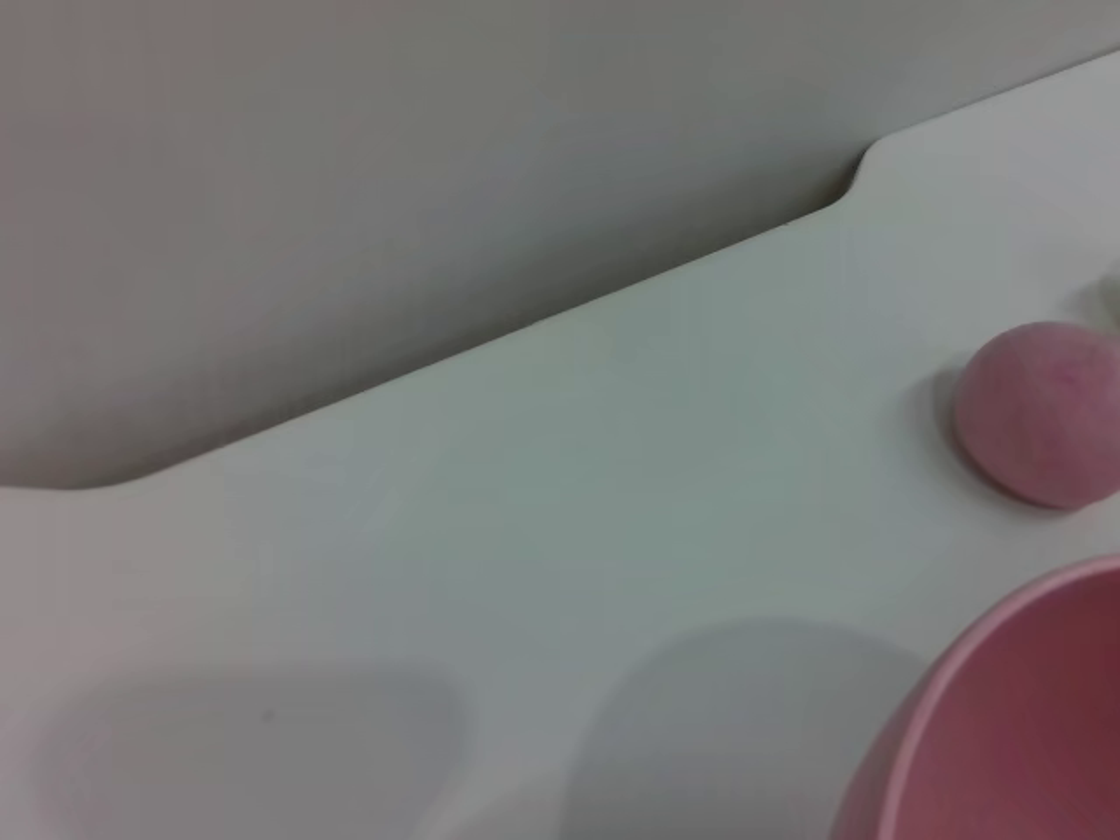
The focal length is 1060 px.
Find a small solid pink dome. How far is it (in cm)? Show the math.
Position in the image: (1036, 412)
Edge pixels: (1036, 324), (1036, 503)
Apparent size = 503 - 324 = 179 px
Physical size: about 6.1 cm
Distance = focal length * physical size / apparent size = 1060 * 6.1 / 179 = 36.1 cm
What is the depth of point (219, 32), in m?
0.258
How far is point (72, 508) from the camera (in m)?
0.314
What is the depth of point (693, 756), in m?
0.295
